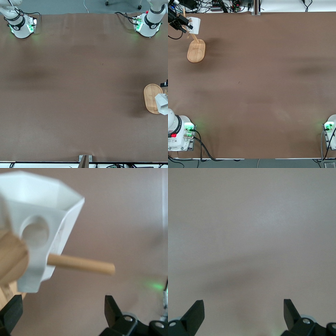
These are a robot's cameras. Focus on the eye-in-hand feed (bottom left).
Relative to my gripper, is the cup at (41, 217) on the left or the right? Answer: Left, I think.
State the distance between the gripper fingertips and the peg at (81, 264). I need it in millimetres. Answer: I estimate 74 millimetres.
